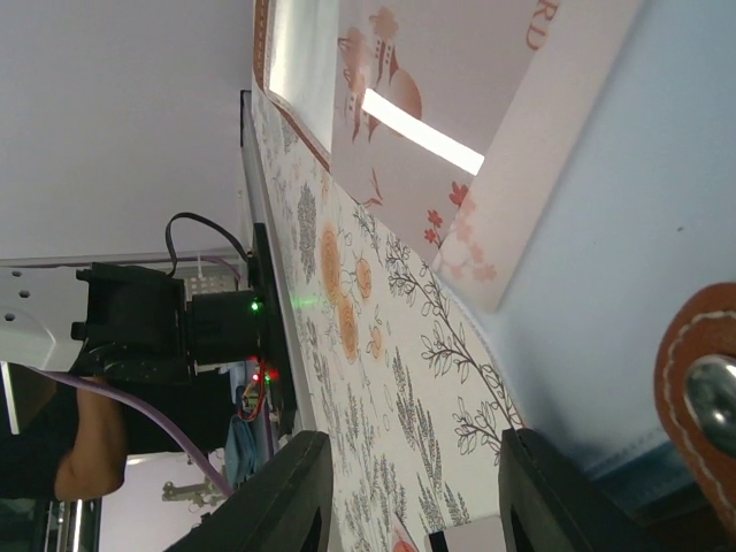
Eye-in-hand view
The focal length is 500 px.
Prompt: Which sits closer to the camera, the spot at (155, 491) or the spot at (25, 240), in this frame?
A: the spot at (155, 491)
B: the spot at (25, 240)
Response: B

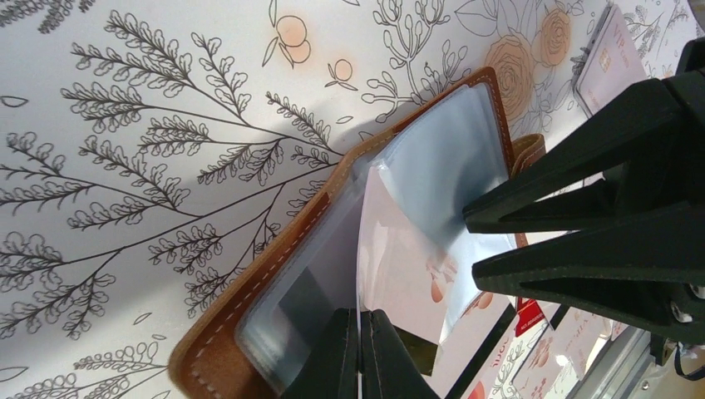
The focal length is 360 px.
Prompt: Which sits closer to the camera, the spot at (547, 136) or the spot at (303, 142), in this frame?
A: the spot at (303, 142)
B: the spot at (547, 136)
Response: A

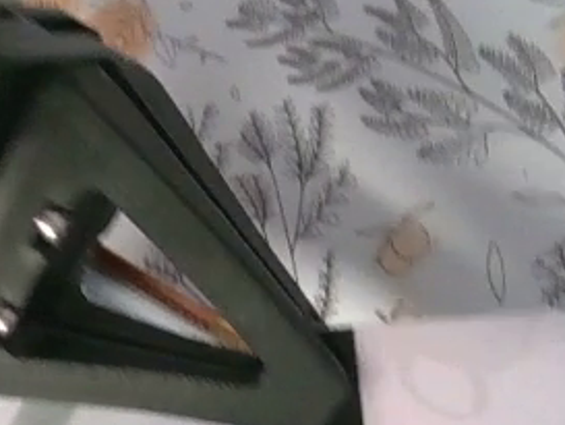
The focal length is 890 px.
Prompt: Which sits closer to the camera, the spot at (501, 181) or the spot at (191, 359), in this frame?
A: the spot at (501, 181)
B: the spot at (191, 359)
Response: B

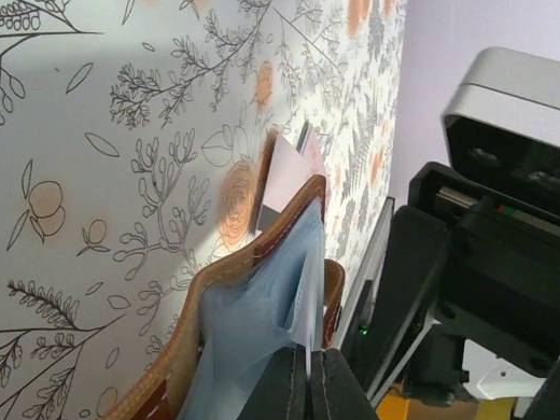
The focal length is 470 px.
Prompt: Which sits closer to the camera, the spot at (332, 380) or the spot at (27, 357), in this frame?
A: the spot at (27, 357)
B: the spot at (332, 380)
Response: B

